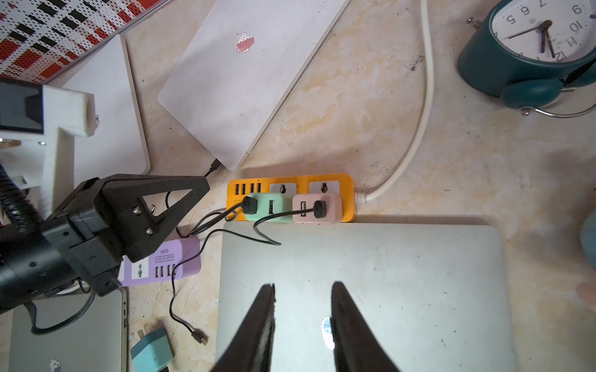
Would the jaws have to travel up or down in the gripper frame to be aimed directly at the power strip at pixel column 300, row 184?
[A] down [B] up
A
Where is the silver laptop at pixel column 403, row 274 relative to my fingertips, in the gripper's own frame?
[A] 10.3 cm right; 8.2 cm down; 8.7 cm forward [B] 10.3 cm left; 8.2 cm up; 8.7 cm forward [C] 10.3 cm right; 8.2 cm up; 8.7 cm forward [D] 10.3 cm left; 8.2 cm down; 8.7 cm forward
A
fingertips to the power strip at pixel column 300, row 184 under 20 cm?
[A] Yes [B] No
A
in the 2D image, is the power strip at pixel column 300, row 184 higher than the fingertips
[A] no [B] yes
B
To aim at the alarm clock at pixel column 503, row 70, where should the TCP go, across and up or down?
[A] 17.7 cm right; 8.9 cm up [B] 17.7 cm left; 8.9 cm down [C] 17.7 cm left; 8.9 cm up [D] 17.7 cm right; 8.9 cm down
A
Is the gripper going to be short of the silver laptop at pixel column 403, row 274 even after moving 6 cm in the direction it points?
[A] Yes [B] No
A
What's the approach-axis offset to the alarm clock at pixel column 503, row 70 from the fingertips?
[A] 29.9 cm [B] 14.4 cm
B
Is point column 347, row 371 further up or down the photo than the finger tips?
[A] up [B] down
B
